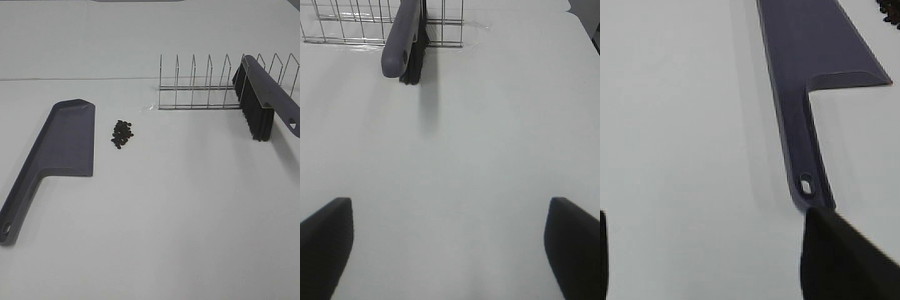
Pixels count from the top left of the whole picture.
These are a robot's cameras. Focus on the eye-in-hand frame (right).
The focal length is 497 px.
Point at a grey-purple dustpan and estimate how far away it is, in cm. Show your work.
Location: (811, 34)
Edges: (773, 88), (882, 69)
Apparent size = sqrt((882 - 773)^2 + (88 - 69)^2) = 111 px
Physical size: about 11.2 cm
Depth = focal length * physical size / apparent size = 497 * 11.2 / 111 = 50.1 cm
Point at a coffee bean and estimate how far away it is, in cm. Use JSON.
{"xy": [897, 6], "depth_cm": 54.1}
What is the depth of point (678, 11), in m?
0.566
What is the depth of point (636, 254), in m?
0.384
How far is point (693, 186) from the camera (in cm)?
42.3
